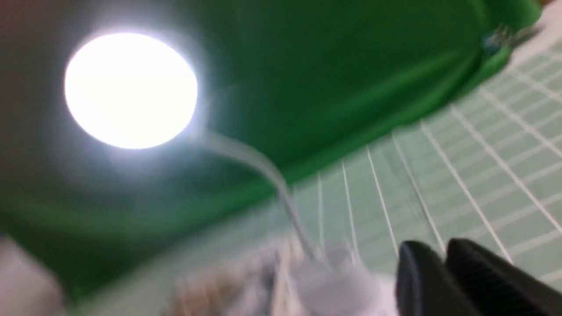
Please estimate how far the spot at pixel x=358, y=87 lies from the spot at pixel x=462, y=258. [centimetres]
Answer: 57.7
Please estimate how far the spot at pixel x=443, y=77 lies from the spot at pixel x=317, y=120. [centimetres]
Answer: 21.2
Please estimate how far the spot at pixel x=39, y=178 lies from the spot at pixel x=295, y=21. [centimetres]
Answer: 54.6
